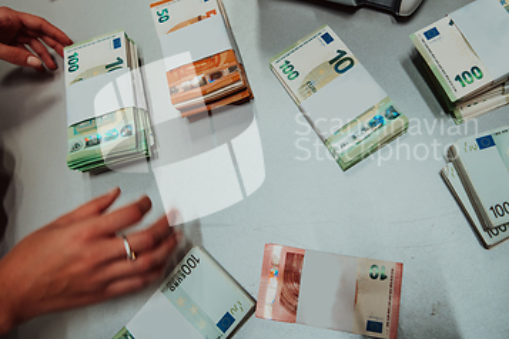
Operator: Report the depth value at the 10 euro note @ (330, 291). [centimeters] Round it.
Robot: 39 cm.
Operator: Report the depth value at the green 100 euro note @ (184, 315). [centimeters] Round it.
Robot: 39 cm.
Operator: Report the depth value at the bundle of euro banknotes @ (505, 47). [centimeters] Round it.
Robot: 40 cm.
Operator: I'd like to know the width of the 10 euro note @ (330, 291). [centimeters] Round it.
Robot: 6 cm.
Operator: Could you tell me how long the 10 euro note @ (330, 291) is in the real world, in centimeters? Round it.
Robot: 11 cm.
